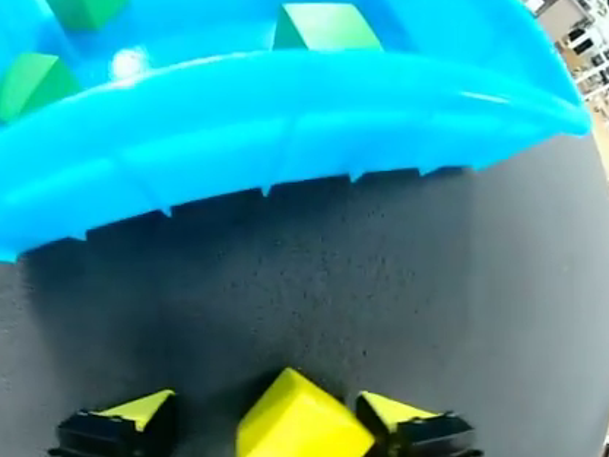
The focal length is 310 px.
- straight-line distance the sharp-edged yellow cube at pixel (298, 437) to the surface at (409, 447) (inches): 1.2
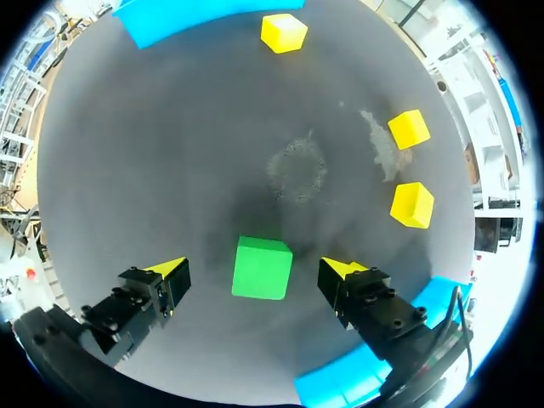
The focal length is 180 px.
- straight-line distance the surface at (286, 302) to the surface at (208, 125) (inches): 5.5
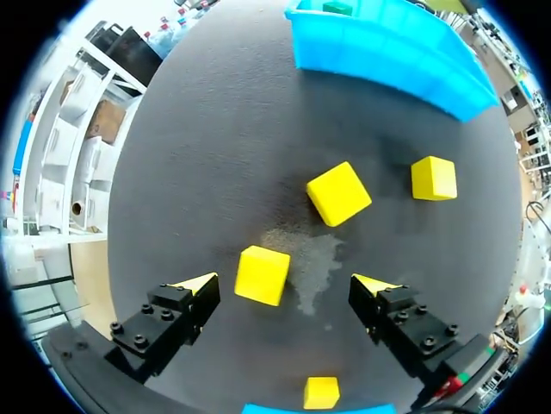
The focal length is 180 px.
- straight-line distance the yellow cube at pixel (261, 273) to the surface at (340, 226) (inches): 2.7
